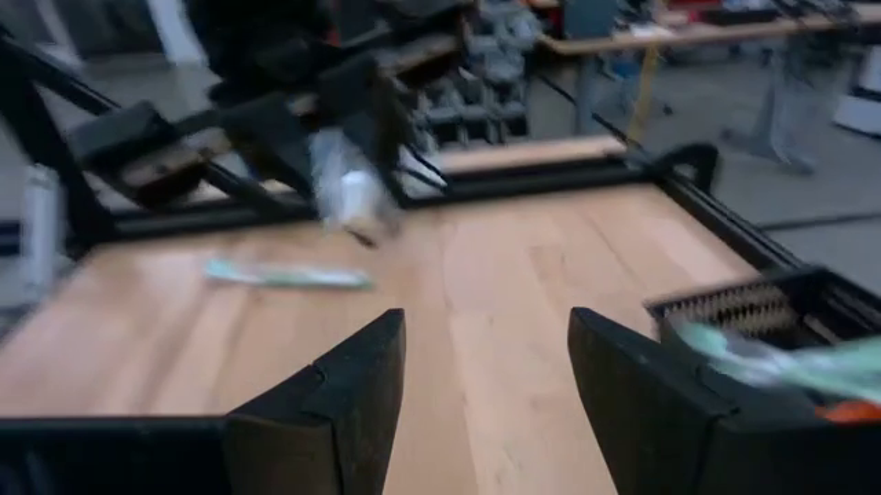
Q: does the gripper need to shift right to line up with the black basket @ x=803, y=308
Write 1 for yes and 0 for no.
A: 1
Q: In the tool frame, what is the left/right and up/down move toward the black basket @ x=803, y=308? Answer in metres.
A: 0.272 m right, then 0.109 m down
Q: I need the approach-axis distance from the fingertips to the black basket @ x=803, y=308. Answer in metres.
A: approximately 0.213 m
